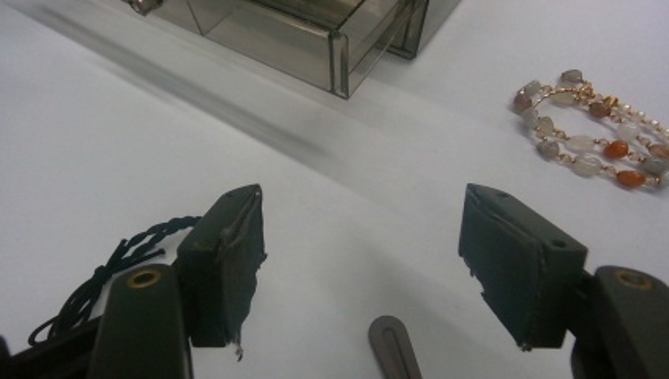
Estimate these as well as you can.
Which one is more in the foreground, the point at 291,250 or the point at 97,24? The point at 291,250
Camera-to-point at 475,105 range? About 180 mm
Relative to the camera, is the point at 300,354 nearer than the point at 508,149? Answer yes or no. Yes
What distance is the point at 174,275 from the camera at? About 64 mm
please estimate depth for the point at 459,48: About 205 mm
